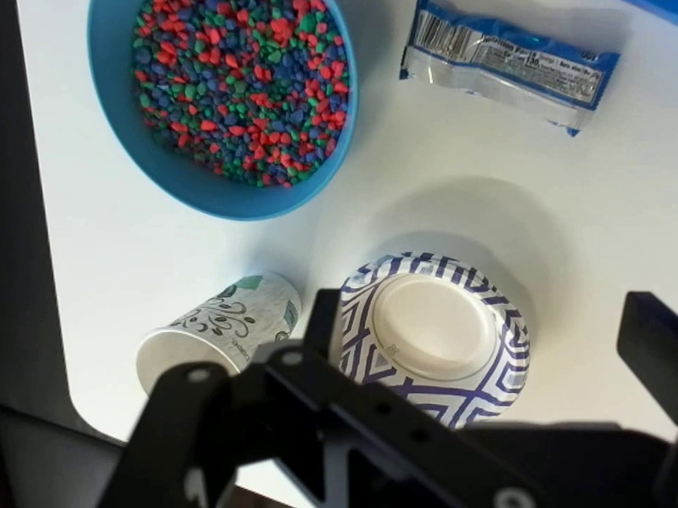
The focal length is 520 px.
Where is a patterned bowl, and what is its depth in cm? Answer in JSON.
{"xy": [436, 332], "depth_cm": 40.9}
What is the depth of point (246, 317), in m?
0.37
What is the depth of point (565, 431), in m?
0.10
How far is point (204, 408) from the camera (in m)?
0.10
